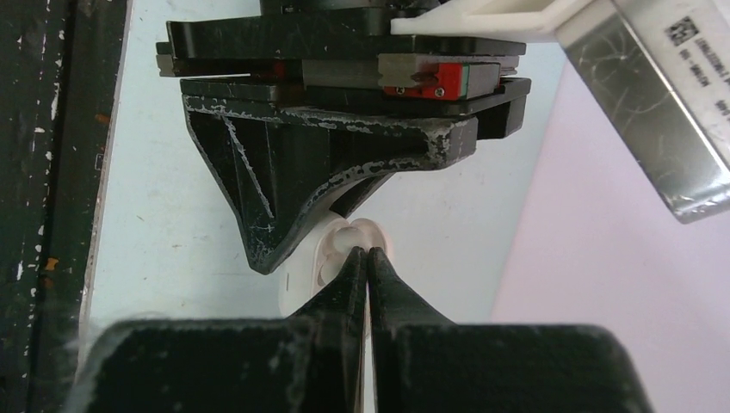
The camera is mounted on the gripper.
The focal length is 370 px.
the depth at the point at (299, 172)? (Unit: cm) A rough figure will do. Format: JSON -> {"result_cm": 12}
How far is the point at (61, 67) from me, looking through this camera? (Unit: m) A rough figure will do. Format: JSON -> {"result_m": 0.25}
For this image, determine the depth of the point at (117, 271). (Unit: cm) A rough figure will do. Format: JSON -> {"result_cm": 30}
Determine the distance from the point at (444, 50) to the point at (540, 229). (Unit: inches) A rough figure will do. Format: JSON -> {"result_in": 29}
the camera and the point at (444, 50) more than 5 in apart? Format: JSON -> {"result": false}
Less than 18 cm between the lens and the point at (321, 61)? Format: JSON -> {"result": true}
